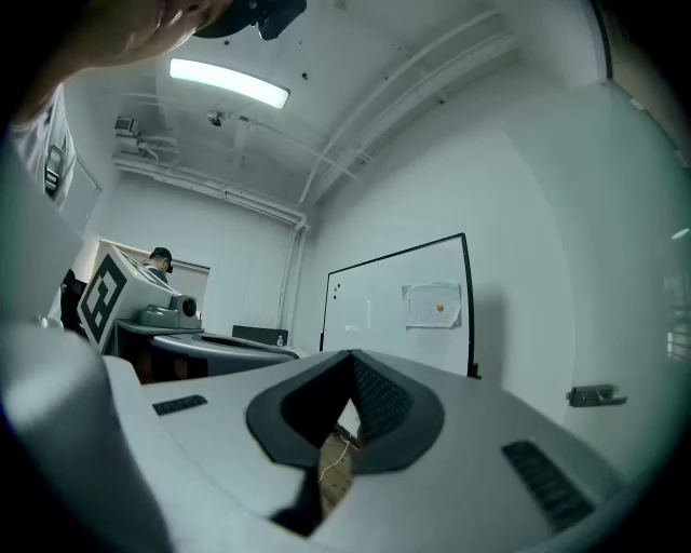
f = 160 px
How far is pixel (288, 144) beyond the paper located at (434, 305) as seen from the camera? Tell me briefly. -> 4.3 feet farther.
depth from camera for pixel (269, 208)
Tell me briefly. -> 7.6 feet, roughly.
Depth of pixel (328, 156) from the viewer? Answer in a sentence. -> I'd estimate 6.8 feet.
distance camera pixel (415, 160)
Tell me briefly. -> About 4.5 feet from the camera.
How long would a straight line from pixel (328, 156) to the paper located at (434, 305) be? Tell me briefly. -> 8.0 feet
